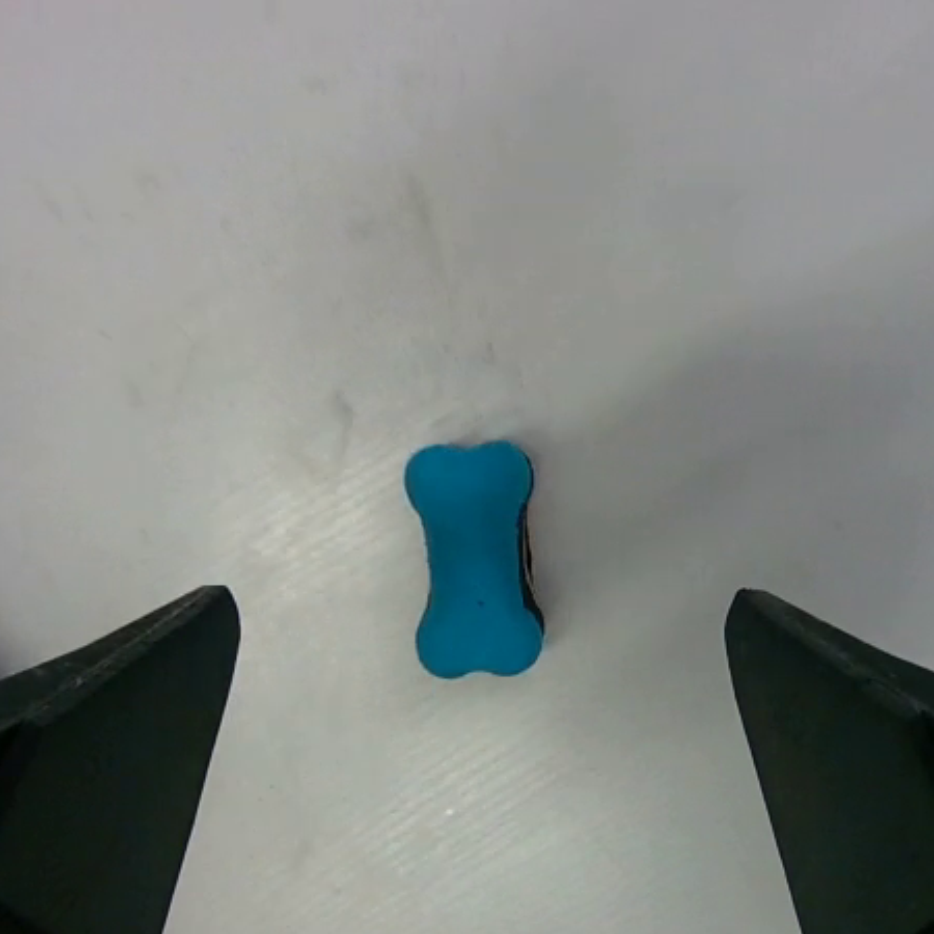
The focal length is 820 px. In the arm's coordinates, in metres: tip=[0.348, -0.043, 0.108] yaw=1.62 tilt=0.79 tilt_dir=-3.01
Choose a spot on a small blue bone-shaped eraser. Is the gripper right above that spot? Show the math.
Small blue bone-shaped eraser: at (470, 492)
Spot straight below the gripper: (497, 529)
Gap right in the picture ≈ -0.007 m
Gap up in the picture ≈ 0.011 m
Picture right, in the arm's axes = (cos(yaw), sin(yaw)) = (cos(1.62), sin(1.62)) = (-0.049, 0.999)
Picture up, in the arm's axes = (-sin(yaw), cos(yaw)) = (-0.999, -0.049)
Move = gap right × picture right + gap up × picture up = -0.007 × (-0.049, 0.999) + 0.011 × (-0.999, -0.049) = (-0.011, -0.008) m
Goal = tip + move = (0.348, -0.043) + (-0.011, -0.008) = (0.337, -0.051) m
Distance to move = √((-0.011)² + (-0.008)²) = 0.014 m
Lined up (within 0.02 m)? 0.014 < 0.02, so yes
